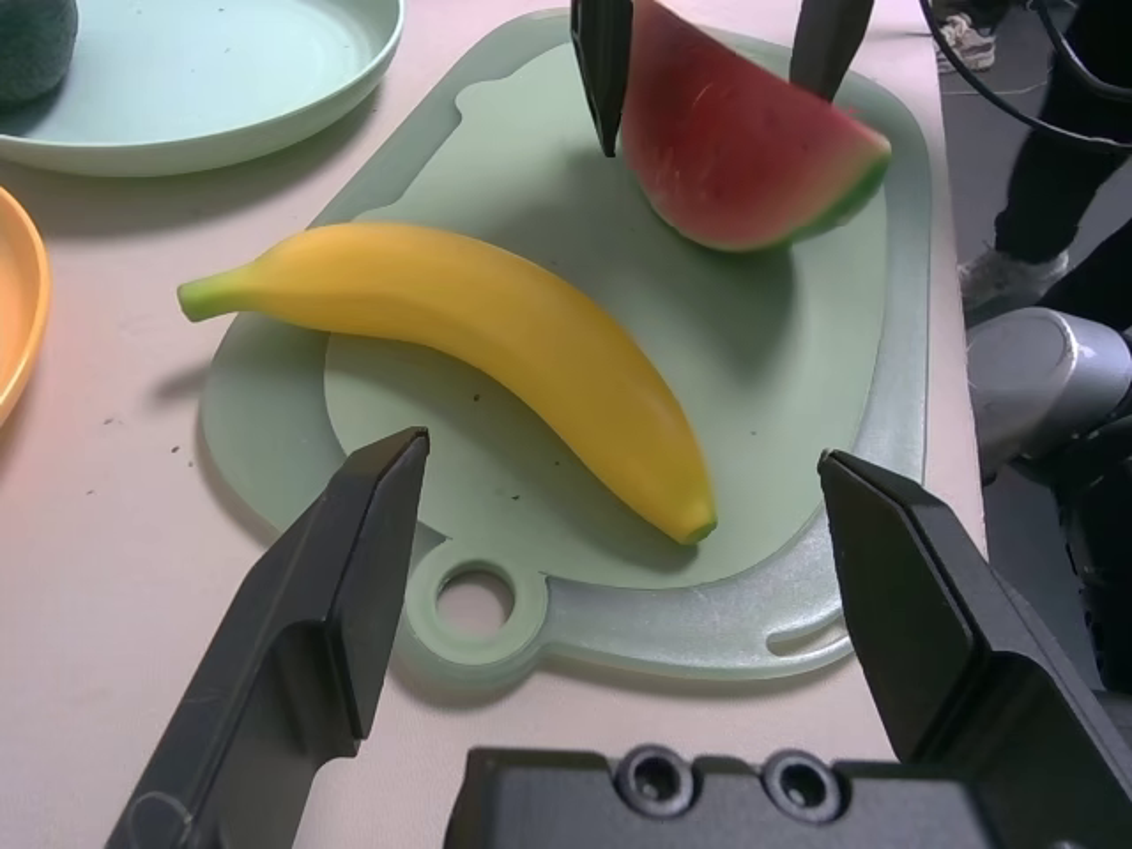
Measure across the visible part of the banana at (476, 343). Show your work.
Actual span ≈ 13.1 cm
Opposite edges: (271, 249), (695, 443)
Span in the image = √((695 − 271)² + (443 − 249)²) = 466 px
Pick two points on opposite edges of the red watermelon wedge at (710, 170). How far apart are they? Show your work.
Actual span ≈ 5.6 cm
Opposite edges: (676, 228), (769, 73)
Span in the image = √((769 − 676)² + (228 − 73)²) = 181 px
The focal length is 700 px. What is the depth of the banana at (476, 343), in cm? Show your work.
Depth = focal length × actual span ÷ span in the image = 700 × 13.1 ÷ 466 = 19.7 cm
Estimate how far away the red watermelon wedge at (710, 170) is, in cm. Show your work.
Depth = focal length × actual span ÷ span in the image = 700 × 5.6 ÷ 181 = 21.7 cm
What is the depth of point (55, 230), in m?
0.24
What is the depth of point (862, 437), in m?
0.21
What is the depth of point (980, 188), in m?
1.63
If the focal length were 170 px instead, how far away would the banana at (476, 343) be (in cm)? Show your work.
Depth = focal length × actual span ÷ span in the image = 170 × 13.1 ÷ 466 = 4.8 cm
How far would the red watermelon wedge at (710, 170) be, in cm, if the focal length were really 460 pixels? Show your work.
Depth = focal length × actual span ÷ span in the image = 460 × 5.6 ÷ 181 = 14.2 cm
